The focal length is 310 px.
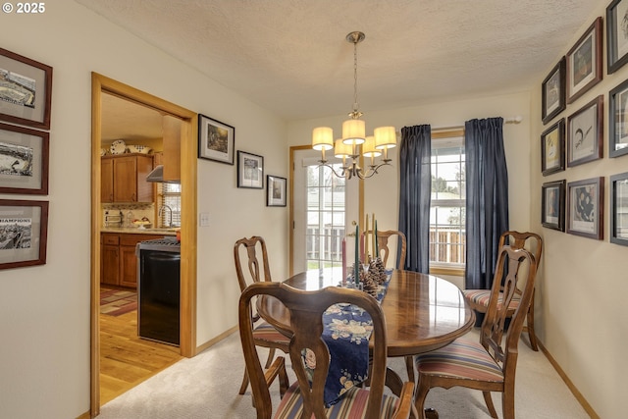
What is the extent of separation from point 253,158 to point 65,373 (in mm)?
2415

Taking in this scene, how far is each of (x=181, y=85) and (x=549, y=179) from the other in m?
3.29

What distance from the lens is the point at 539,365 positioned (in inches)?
98.2

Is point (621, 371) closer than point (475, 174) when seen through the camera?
Yes

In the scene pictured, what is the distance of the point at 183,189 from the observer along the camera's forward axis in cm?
270

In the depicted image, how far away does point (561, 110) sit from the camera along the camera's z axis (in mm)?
2396

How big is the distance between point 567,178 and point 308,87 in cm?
234

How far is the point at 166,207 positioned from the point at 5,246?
13.2ft

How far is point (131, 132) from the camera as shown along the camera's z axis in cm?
493

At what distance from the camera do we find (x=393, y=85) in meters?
3.02

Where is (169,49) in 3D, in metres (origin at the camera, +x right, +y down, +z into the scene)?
(-1.11, -1.22, 2.35)

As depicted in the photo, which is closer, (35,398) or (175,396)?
(35,398)

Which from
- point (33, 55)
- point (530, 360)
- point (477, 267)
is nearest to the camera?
point (33, 55)

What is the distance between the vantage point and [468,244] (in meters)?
3.28

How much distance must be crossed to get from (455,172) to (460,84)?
3.16ft

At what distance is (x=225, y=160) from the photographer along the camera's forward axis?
3.03 metres

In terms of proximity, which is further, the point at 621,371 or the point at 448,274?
the point at 448,274

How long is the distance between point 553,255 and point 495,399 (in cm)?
131

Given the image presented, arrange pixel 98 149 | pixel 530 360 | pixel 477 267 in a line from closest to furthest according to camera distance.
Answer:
pixel 98 149 < pixel 530 360 < pixel 477 267

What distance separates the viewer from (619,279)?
1.65 m

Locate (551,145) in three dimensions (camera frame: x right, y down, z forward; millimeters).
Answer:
(2021, -542, 2605)

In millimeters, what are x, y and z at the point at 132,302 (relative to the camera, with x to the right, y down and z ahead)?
(-2459, 1266, 4168)

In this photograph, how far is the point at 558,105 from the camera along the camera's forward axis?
2.45 metres
